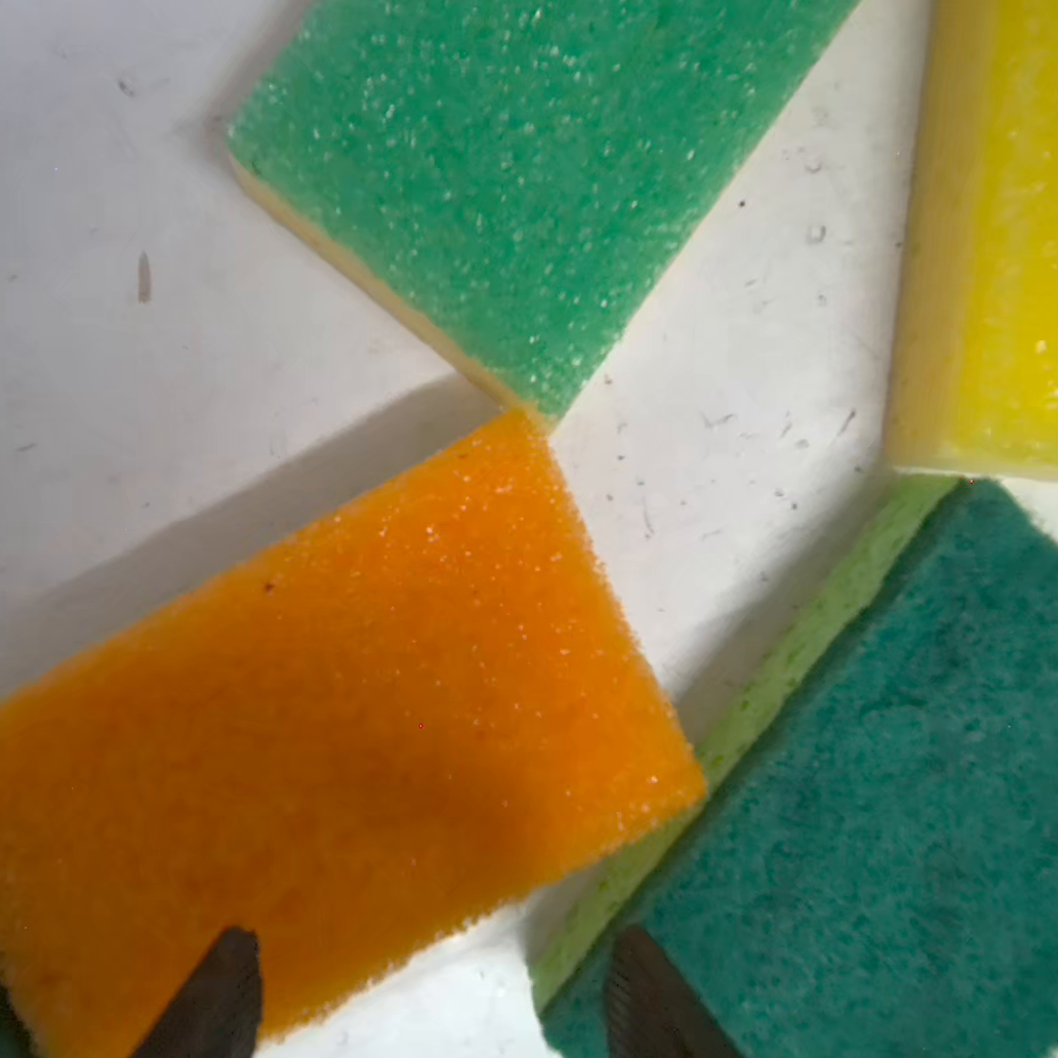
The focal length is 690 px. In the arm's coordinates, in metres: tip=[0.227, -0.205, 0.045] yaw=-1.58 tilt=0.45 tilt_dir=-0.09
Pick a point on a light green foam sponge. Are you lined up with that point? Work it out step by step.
Light green foam sponge: pixel (497, 131)
Spot straight below the gripper: (418, 894)
Gap right in the image ≈ 0.013 m
Gap up in the image ≈ 0.114 m
Image right, in the arm's axes = (cos(yaw), sin(yaw)) = (cos(-1.58), sin(-1.58)) = (-0.009, -1.000)
Image up, in the arm's axes = (-sin(yaw), cos(yaw)) = (1.000, -0.009)
Move = gap right × image right + gap up × image up = 0.013 × (-0.009, -1.000) + 0.114 × (1.000, -0.009) = (0.114, -0.014) m
Target = tip + move = (0.227, -0.205) + (0.114, -0.014) = (0.341, -0.219) m
Length of the move = √(0.114² + (-0.014)²) = 0.115 m
Lined up (within 0.02 m)? 0.115 ≥ 0.02, so no
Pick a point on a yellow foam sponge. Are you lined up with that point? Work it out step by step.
Yellow foam sponge: pixel (374, 734)
Spot straight below the gripper: (418, 894)
Gap right in the image ≈ -0.006 m
Gap up in the image ≈ 0.025 m
Image right, in the arm's axes = (cos(yaw), sin(yaw)) = (cos(-1.58), sin(-1.58)) = (-0.009, -1.000)
Image up, in the arm's axes = (-sin(yaw), cos(yaw)) = (1.000, -0.009)
Move = gap right × image right + gap up × image up = -0.006 × (-0.009, -1.000) + 0.025 × (1.000, -0.009) = (0.025, 0.006) m
Target = tip + move = (0.227, -0.205) + (0.025, 0.006) = (0.252, -0.199) m
Length of the move = √(0.025² + 0.006²) = 0.026 m
Lined up (within 0.02 m)? 0.026 ≥ 0.02, so no
